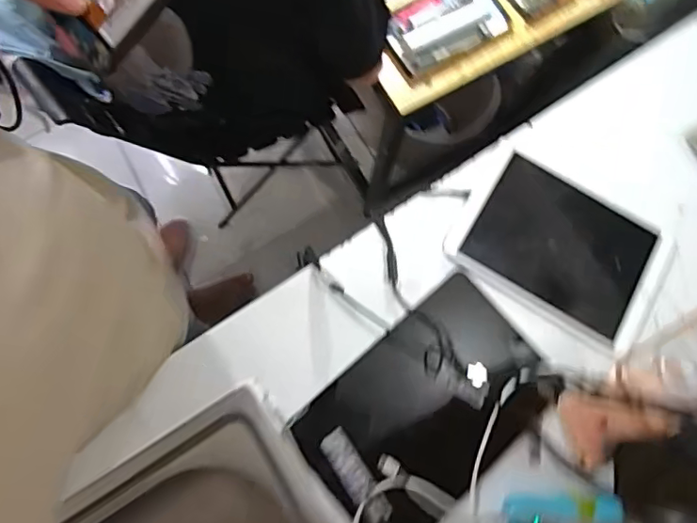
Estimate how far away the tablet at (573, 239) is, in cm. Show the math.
Endpoints: (469, 199), (651, 310)
Real span ≈ 26.5 cm
Span in the image = √((651 - 469)² + (310 - 199)²) = 213 px
Focal length ≈ 560 px
Depth = focal length × real span / span in the image = 560 × 26.5 / 213 = 69.7 cm
